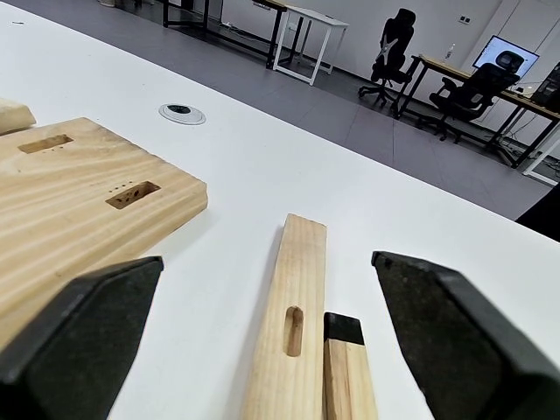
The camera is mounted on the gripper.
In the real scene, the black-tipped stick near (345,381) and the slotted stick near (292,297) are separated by 50 mm, point to point.
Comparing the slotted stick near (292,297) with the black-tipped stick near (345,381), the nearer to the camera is the black-tipped stick.
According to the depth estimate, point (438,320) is 64 mm from the camera.
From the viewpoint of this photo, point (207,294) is 176 mm away.
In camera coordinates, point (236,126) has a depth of 355 mm.
